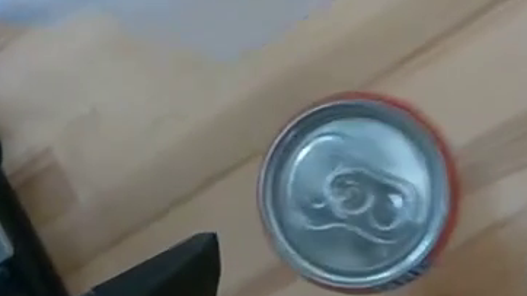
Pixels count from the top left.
Q1. I'm about to grab the silver soda can. How wide is it? Answer in a sentence.
A1. In reality, the silver soda can is 5.8cm wide.

Q2. What distance is the silver soda can from the camera at? Answer in a sentence.
A2. The scene depth at the silver soda can is 13.9cm.

